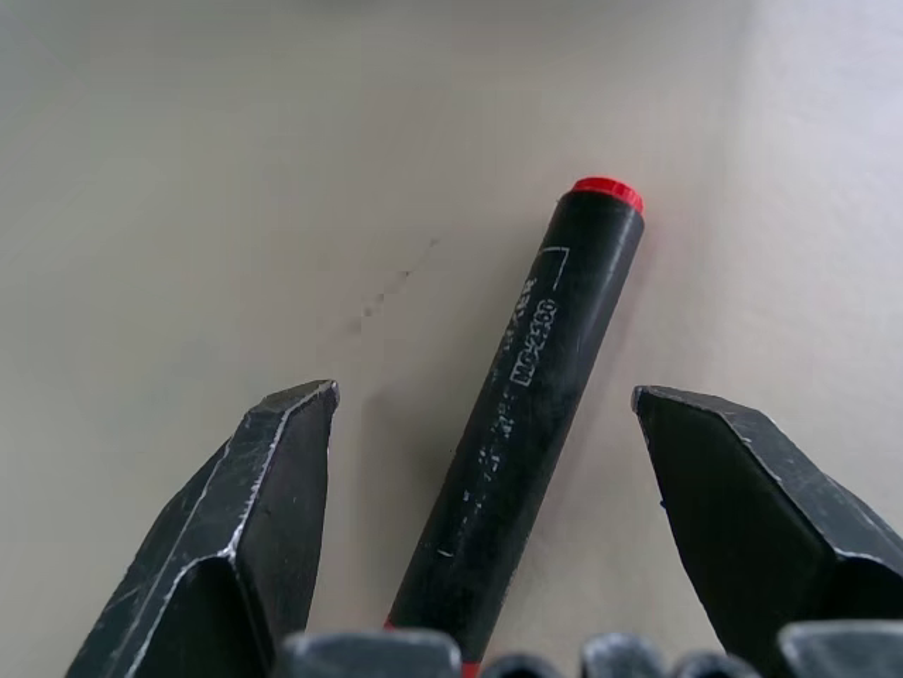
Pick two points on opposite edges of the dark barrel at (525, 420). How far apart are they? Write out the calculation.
Real size ~ 1.7 cm
Endpoints: (477, 401), (565, 436)
Size in the image = sqrt((565 - 477)**2 + (436 - 401)**2) = 95 px
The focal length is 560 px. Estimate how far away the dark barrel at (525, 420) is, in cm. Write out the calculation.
Distance = focal length * real size / size in the image = 560 * 1.7 / 95 = 10.0 cm
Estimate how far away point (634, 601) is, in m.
0.10
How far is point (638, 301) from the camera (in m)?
0.12
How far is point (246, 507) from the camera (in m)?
0.06
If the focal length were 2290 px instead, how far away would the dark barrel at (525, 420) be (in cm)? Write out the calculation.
Distance = focal length * real size / size in the image = 2290 * 1.7 / 95 = 41.0 cm
